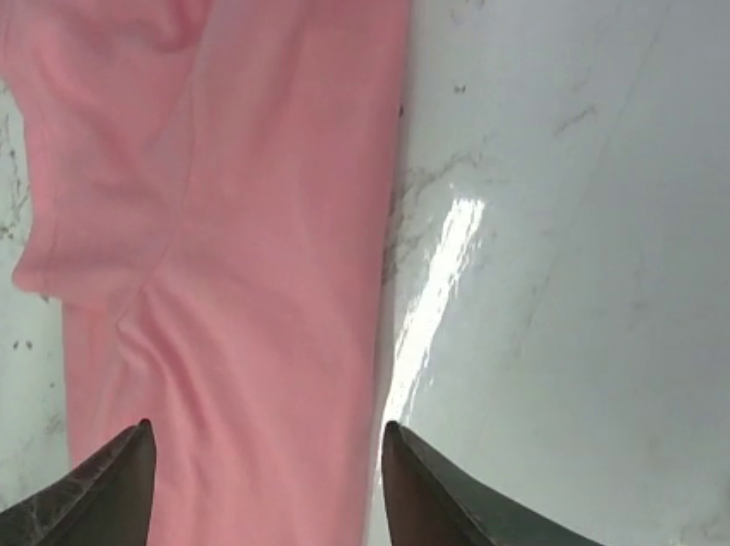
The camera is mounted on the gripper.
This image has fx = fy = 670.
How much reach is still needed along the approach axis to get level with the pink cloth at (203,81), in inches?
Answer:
6.3in
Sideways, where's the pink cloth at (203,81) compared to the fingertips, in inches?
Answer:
0.9in to the left
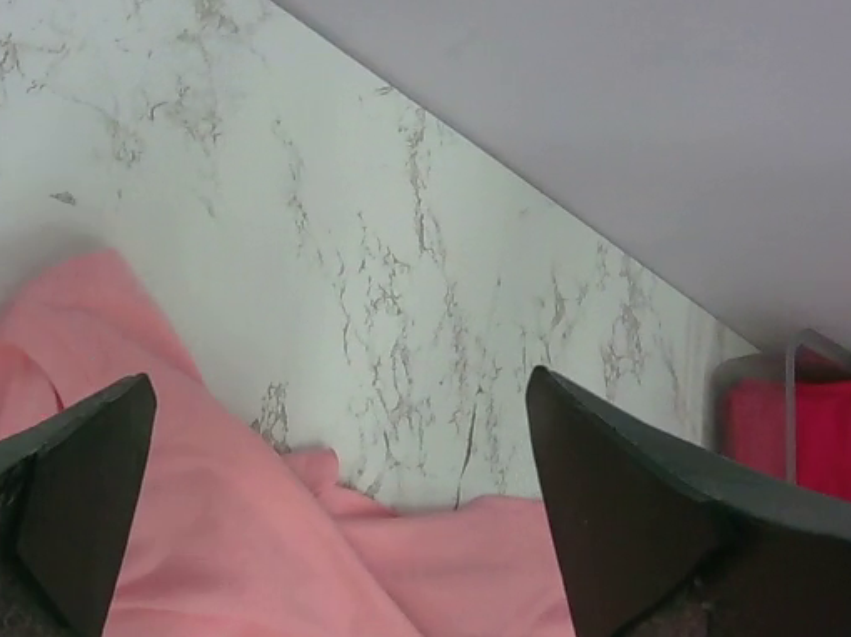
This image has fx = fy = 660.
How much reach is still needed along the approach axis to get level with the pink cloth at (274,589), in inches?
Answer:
1.1in
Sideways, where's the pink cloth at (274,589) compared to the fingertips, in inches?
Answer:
1.4in to the left
